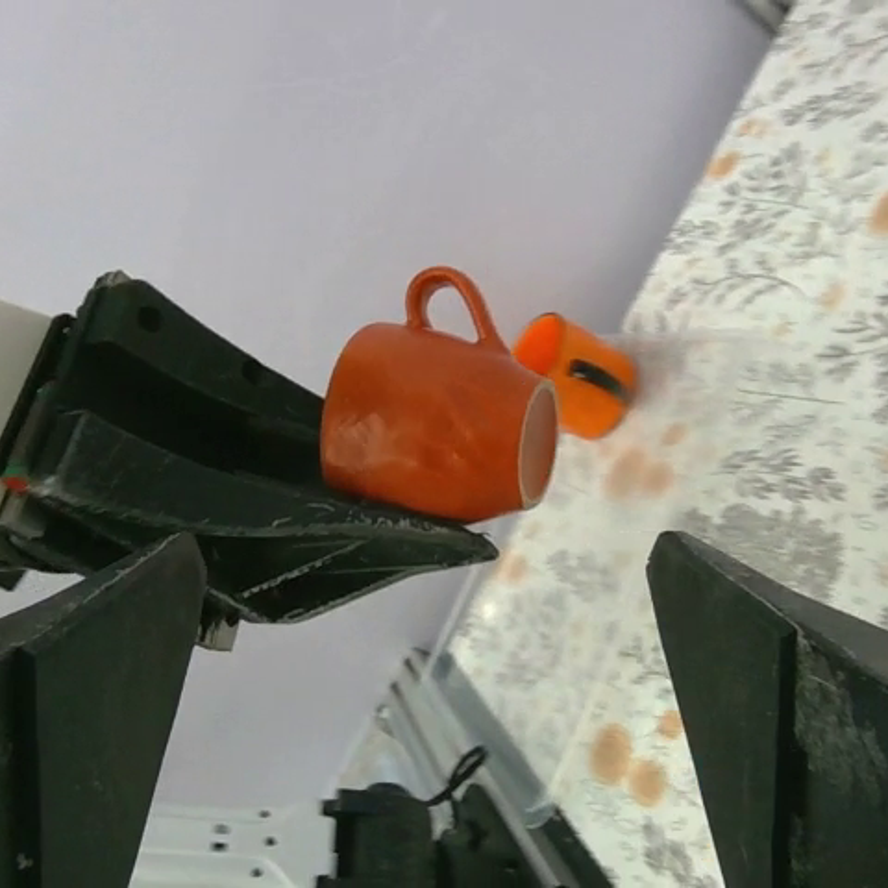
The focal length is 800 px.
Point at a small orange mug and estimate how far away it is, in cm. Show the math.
Position in the image: (592, 374)
Endpoints: (516, 344), (628, 411)
Span in pixels = √((628 − 516)² + (411 − 344)²) = 131 px
True span ≈ 11.5 cm
Depth = focal length × true span / span in pixels = 800 × 11.5 / 131 = 70.2 cm
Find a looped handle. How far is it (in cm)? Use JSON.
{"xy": [419, 300], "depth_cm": 24.4}
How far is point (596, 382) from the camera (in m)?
0.657
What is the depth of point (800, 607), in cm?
10.2
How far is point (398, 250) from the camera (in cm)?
72.8
